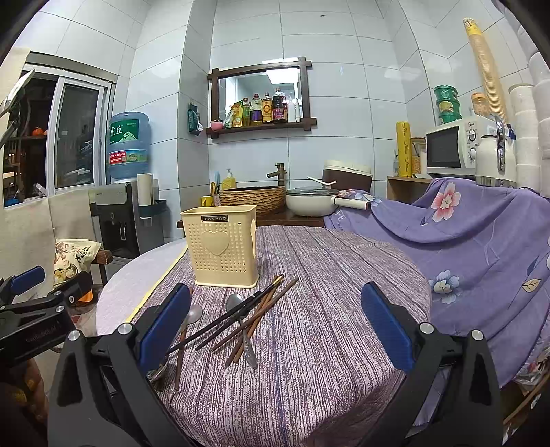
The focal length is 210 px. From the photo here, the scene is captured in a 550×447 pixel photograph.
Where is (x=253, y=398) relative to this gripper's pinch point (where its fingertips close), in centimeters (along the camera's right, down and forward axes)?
(-2.2, 14.0, 2.7)

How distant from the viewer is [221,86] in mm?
1347

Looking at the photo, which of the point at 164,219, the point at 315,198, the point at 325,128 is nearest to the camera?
the point at 315,198

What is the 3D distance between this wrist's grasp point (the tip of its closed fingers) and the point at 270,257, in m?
0.43

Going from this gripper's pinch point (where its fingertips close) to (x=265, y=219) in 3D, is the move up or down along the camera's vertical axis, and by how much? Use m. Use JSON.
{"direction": "up", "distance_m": 0.047}

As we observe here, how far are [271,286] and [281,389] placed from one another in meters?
0.23

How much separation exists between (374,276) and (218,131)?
134.8cm

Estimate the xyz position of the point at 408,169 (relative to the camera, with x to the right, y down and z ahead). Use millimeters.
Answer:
(834, -326, 1103)

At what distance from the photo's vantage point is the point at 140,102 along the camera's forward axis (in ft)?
3.44

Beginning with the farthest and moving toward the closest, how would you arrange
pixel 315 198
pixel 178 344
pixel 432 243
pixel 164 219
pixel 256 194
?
pixel 164 219 > pixel 256 194 > pixel 315 198 > pixel 432 243 > pixel 178 344

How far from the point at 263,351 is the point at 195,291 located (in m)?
0.22

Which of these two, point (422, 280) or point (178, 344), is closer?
point (178, 344)

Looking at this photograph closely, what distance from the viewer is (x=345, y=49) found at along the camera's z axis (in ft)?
3.72

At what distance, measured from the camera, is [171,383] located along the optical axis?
165 mm

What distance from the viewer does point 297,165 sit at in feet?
4.59

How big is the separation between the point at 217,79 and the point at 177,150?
71.1 centimetres

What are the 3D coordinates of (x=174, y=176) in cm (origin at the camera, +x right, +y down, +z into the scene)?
(-58.9, -26.7, 112.1)

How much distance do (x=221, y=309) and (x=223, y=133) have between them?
1328 mm

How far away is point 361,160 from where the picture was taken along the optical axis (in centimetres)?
132.6

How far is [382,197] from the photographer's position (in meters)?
1.35

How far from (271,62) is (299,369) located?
1718 mm

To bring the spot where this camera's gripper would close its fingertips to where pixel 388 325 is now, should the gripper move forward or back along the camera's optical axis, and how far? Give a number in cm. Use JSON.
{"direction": "back", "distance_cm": 5.5}

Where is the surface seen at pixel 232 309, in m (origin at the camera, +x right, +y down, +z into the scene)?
(-0.068, 0.139, 0.312)

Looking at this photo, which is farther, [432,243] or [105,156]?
[105,156]

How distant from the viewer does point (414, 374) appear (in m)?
0.04

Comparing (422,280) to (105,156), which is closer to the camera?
(422,280)

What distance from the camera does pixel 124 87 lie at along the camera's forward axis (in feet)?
3.31
